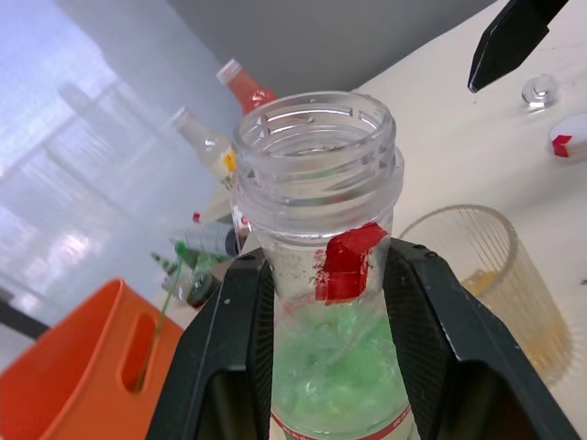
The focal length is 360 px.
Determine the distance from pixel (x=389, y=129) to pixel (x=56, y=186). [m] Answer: roughly 0.791 m
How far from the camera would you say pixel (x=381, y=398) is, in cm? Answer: roughly 10.3 cm
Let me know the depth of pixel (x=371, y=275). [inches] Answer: roughly 3.4 in
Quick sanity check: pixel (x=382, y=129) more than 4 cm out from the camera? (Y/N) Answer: Y
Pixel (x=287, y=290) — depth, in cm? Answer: roughly 9.3 cm
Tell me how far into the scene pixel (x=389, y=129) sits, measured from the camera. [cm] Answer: roughly 7.5 cm
